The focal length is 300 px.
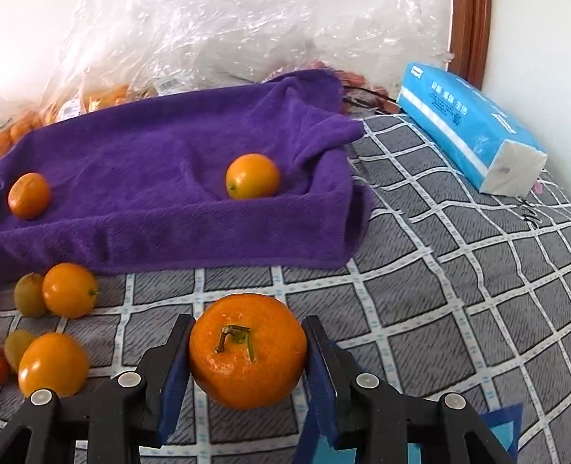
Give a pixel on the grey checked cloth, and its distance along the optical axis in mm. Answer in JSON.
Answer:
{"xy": [464, 285], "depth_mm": 149}

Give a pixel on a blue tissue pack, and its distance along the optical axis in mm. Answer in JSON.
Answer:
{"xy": [474, 133], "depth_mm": 206}

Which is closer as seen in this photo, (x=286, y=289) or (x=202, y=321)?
(x=202, y=321)

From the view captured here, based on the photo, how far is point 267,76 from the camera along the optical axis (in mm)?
329

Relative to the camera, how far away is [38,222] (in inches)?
7.40

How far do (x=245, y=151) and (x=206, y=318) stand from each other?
18.3cm

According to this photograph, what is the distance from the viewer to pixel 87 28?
28.0cm

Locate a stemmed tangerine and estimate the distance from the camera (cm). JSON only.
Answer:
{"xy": [248, 350], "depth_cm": 8.7}

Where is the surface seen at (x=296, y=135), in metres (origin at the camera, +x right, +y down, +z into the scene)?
(0.010, -0.081, 0.243)

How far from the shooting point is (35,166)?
25.0cm

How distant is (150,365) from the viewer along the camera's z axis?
0.076m

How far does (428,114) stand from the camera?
0.263m

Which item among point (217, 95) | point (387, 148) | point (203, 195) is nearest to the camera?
point (203, 195)

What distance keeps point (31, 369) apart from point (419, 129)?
0.350 meters

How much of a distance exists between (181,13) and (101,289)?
329mm

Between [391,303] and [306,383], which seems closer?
[306,383]

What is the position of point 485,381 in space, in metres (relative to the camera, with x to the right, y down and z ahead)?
(0.094, 0.065, 0.104)

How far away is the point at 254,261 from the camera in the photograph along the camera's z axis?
16.3 centimetres

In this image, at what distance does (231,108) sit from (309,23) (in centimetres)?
13.0

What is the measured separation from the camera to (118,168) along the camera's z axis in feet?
0.785
